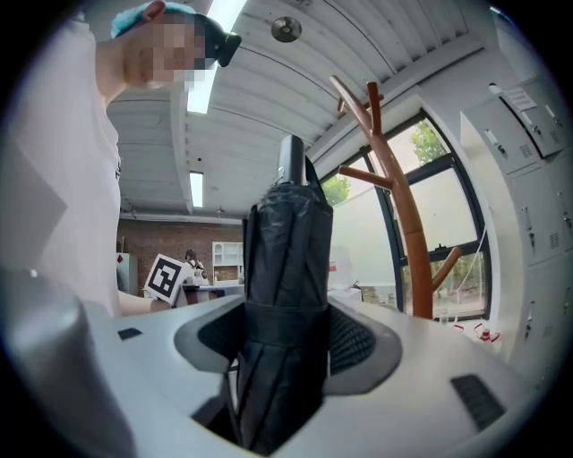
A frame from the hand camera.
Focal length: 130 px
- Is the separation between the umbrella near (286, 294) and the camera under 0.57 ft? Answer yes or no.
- Yes.
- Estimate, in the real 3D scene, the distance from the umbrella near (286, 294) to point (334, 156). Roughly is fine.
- ~7 ft.
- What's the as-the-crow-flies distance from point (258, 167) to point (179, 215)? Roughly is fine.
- ~9 ft.
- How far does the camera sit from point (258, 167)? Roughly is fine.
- ~8 ft.
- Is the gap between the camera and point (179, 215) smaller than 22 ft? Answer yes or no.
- Yes.
